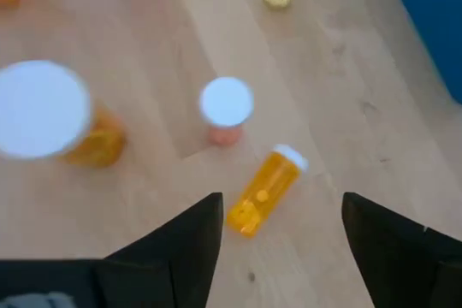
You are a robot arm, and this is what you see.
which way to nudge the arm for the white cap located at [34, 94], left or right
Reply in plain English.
To center on the white cap located at [34, 94], the arm must translate left.
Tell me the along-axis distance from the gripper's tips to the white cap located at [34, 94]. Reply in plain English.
The remaining forward travel before the fingers are even with the white cap located at [34, 94] is 27 mm.
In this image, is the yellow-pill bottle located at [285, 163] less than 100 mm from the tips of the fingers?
yes
